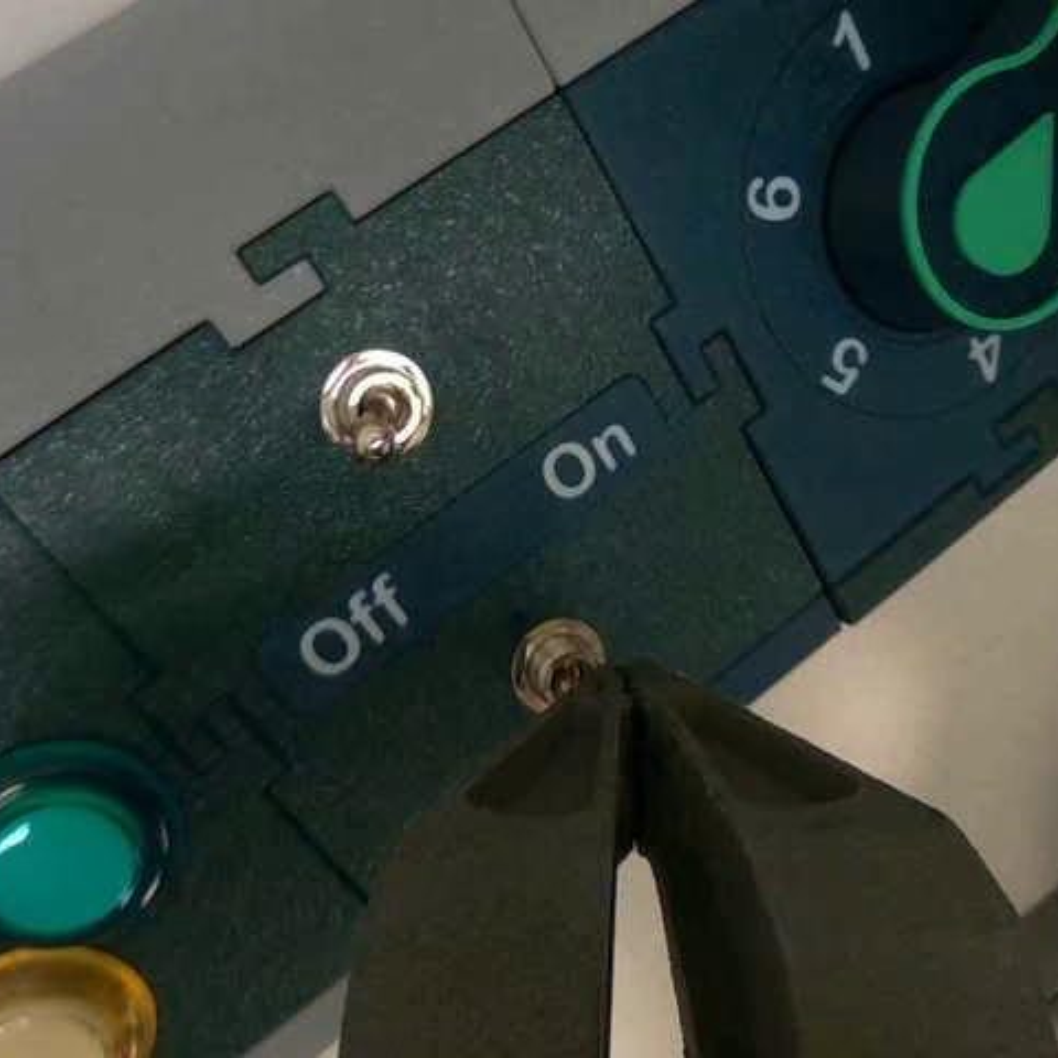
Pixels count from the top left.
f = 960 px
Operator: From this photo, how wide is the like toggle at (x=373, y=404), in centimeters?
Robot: 1.7 centimeters.
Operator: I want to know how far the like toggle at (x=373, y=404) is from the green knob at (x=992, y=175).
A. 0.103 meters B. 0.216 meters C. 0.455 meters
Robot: A
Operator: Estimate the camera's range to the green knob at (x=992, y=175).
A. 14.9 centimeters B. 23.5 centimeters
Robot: A
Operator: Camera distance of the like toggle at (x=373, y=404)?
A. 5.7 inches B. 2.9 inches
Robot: A
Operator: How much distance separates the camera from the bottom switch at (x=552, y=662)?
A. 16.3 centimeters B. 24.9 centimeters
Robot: A
